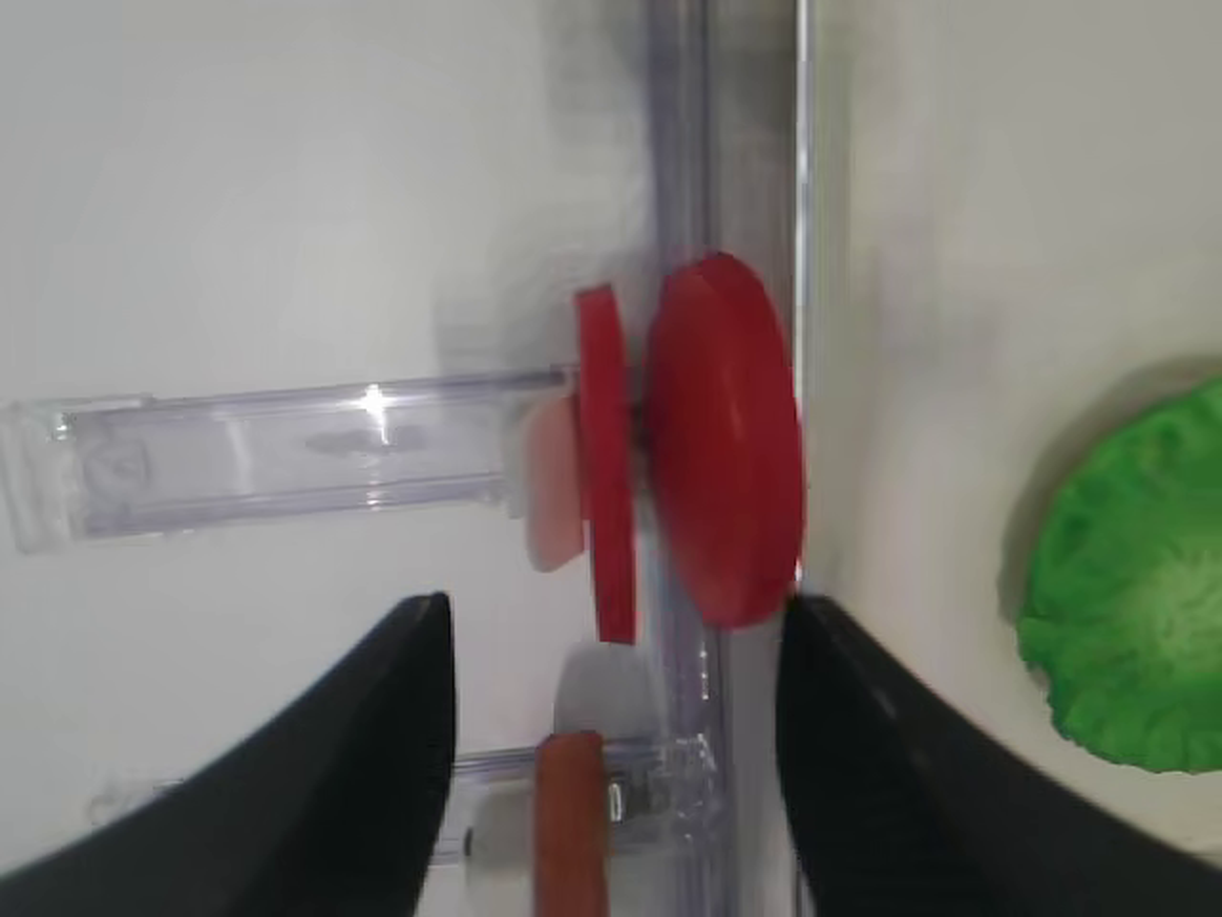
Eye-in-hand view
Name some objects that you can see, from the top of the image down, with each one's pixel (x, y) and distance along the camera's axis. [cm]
1. red plastic disc: [604, 413]; 17.1 cm
2. red plastic disc: [722, 423]; 18.2 cm
3. clear plastic rod: [123, 467]; 24.7 cm

